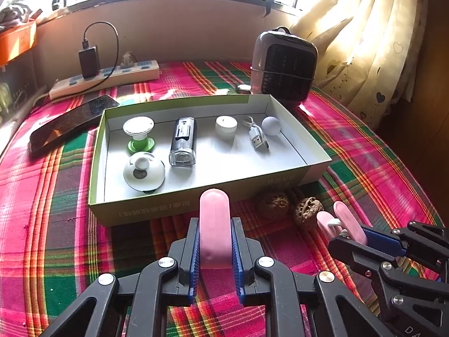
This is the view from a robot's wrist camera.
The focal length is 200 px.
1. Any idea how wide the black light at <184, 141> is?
roughly 24 mm
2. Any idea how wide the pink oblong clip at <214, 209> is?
roughly 17 mm
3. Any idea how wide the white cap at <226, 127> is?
roughly 26 mm
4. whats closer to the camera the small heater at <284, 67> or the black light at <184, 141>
the black light
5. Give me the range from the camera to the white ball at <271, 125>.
roughly 251 mm
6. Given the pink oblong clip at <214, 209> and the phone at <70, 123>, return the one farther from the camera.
the phone
